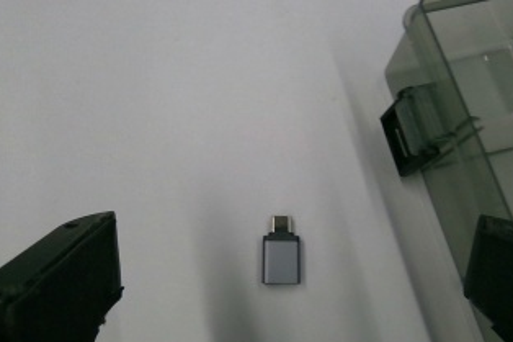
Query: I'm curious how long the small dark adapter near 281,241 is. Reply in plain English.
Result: The longest measurement of the small dark adapter near 281,241 is around 2.6 cm.
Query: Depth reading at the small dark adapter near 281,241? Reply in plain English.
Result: From the viewpoint of this photo, the small dark adapter near 281,241 is 13.8 cm away.
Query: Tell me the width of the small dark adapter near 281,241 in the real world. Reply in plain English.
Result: Measured across, the small dark adapter near 281,241 comes to 1.4 cm.
